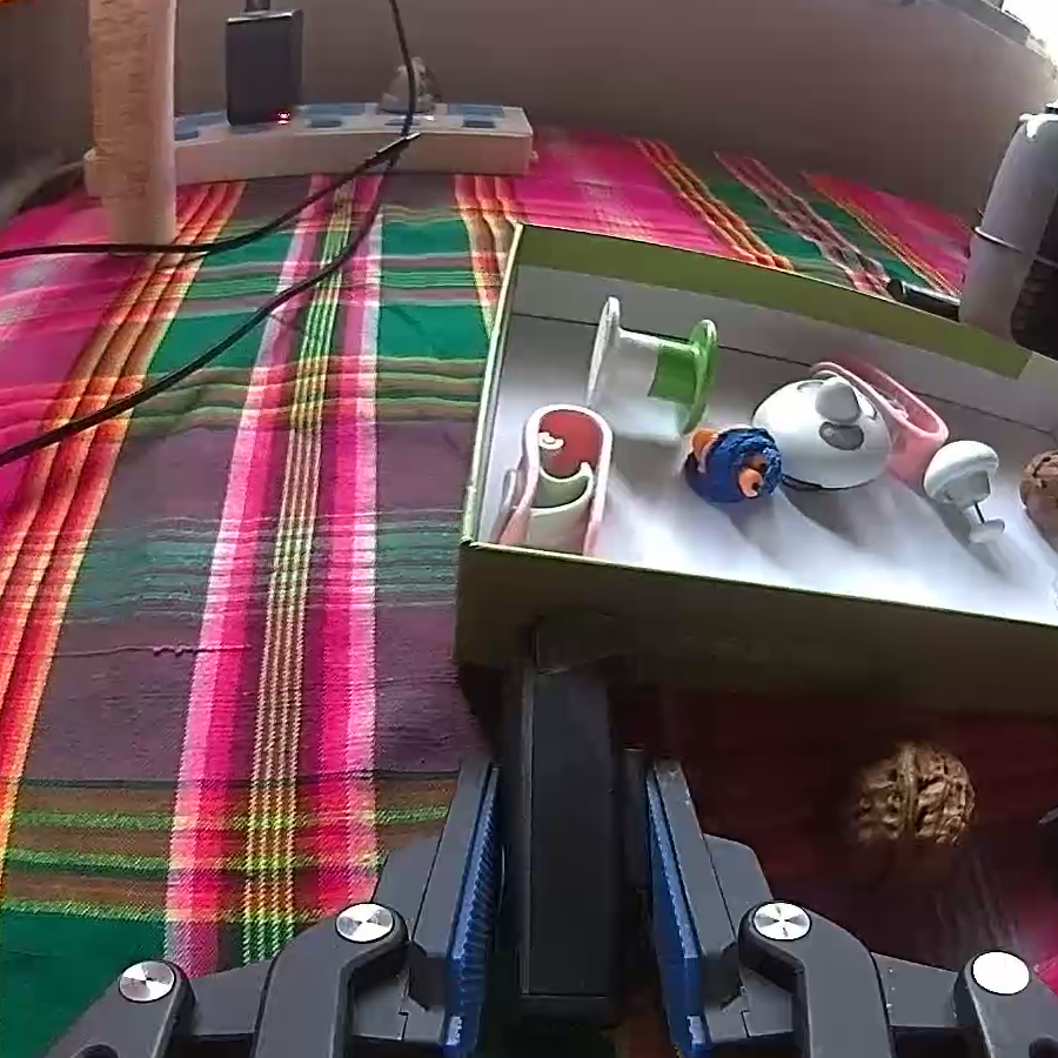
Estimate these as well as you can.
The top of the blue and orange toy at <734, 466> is 2.1 centimeters above the tabletop.
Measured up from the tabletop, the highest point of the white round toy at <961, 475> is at 2.6 centimeters.
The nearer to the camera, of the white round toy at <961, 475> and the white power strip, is the white round toy.
